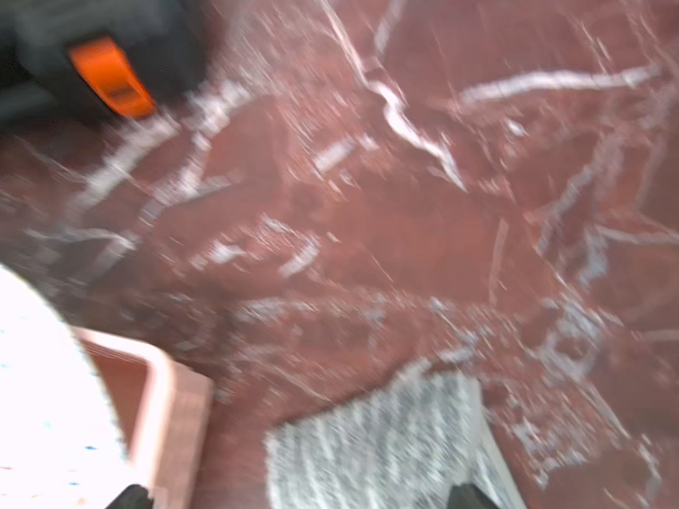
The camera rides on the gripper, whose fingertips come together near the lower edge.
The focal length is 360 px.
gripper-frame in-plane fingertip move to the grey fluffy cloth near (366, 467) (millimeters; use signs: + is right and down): [36, 79]
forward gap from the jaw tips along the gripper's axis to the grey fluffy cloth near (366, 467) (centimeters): 8
